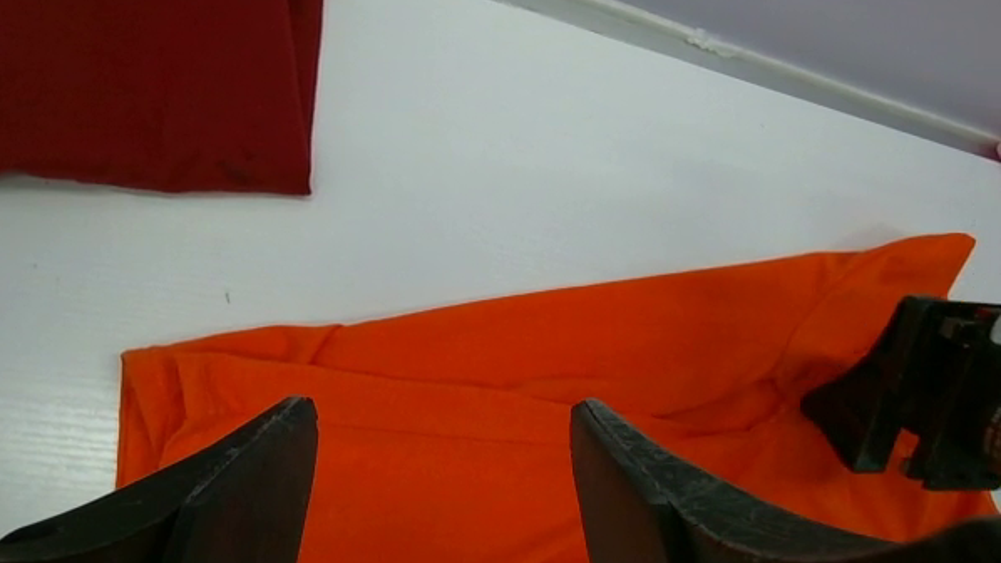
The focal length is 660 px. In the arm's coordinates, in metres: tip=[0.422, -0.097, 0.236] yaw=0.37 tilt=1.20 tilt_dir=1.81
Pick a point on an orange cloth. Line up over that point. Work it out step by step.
Orange cloth: at (444, 523)
Where the gripper would land: (330, 477)
Offset right in the picture ≈ 0.062 m
Offset up in the picture ≈ -0.023 m
Picture right, in the arm's axes = (cos(yaw), sin(yaw)) = (cos(0.37), sin(0.37)) = (0.932, 0.362)
Picture up, in the arm's axes = (-sin(yaw), cos(yaw)) = (-0.362, 0.932)
Move = offset right × picture right + offset up × picture up = 0.062 × (0.932, 0.362) + (-0.023) × (-0.362, 0.932) = (0.066, 0.001) m
Target = tip + move = (0.422, -0.097) + (0.066, 0.001) = (0.488, -0.096) m
Distance to move = √(0.066² + 0.001²) = 0.066 m
Lined up to begin with (within 0.02 m)? 0.066 ≥ 0.02, so no
